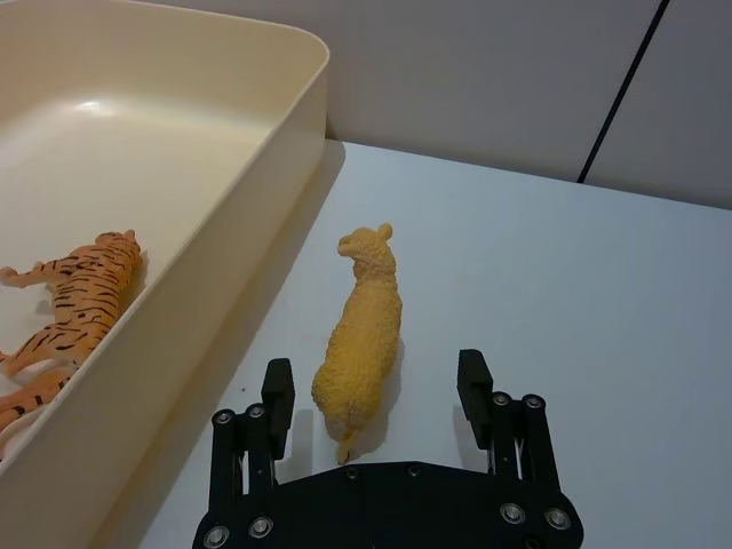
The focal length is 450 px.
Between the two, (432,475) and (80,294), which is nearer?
(432,475)

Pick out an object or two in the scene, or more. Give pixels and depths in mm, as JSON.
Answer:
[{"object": "yellow animal toy", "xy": [364, 332], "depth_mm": 174}]

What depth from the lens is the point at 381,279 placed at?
7.38 inches

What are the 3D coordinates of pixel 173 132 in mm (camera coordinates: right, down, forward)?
(-148, -111, 346)

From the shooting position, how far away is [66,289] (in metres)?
0.209

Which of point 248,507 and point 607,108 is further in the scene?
point 607,108

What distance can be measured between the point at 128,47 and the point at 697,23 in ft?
1.223

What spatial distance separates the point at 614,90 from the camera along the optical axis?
0.279m

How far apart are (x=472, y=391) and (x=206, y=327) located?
0.121 meters

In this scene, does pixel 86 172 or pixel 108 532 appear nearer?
pixel 108 532

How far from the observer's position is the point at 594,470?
196 millimetres

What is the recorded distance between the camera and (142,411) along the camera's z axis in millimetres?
170

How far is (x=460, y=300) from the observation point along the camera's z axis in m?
0.257

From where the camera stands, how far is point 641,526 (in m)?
0.181

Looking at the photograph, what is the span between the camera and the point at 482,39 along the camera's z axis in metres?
0.278

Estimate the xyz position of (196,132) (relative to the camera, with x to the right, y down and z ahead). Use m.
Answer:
(-0.130, -0.111, 0.347)

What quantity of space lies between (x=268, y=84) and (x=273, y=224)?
131 mm

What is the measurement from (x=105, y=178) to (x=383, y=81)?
8.08 inches
